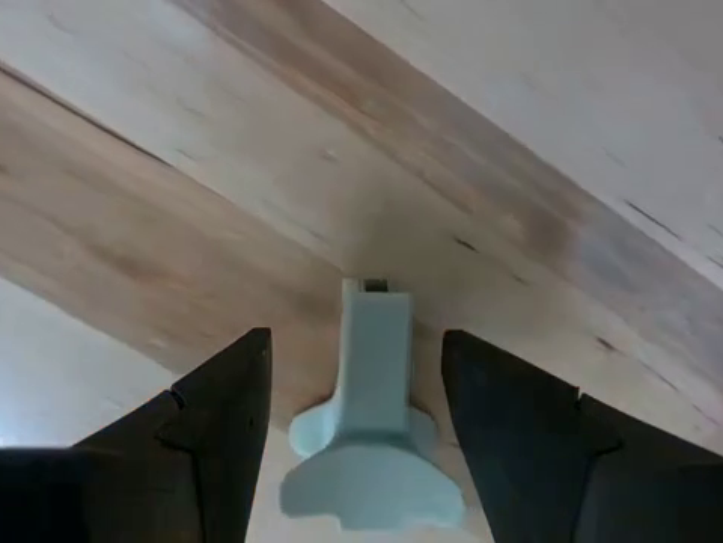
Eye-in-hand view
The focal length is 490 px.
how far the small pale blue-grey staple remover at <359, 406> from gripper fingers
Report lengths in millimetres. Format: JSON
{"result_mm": 12}

